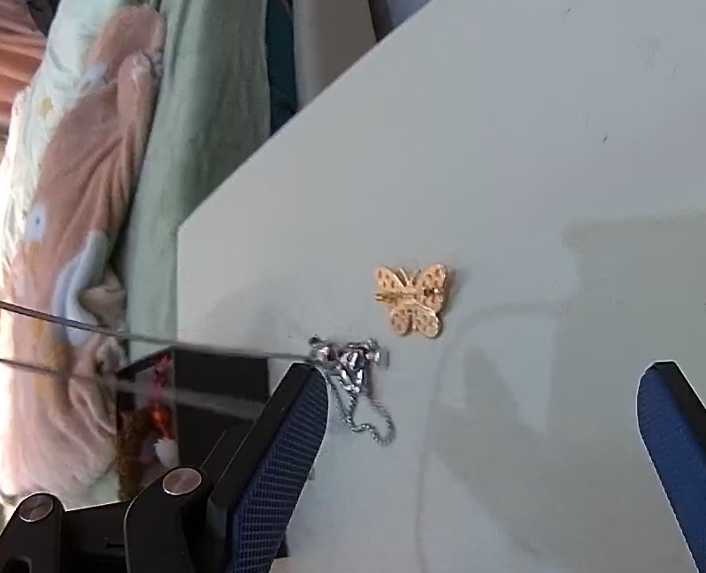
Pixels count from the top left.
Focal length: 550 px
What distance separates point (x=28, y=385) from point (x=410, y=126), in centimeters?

That's roughly 51.8 cm.

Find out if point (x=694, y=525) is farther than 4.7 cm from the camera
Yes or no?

yes

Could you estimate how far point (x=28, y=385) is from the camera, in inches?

I'd say 20.5 in.

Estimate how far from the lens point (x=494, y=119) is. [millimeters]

Estimated at 198 mm.

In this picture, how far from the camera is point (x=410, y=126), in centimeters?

The camera is 23.4 cm from point (x=410, y=126).

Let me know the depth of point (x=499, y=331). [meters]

Roughly 0.185 m.

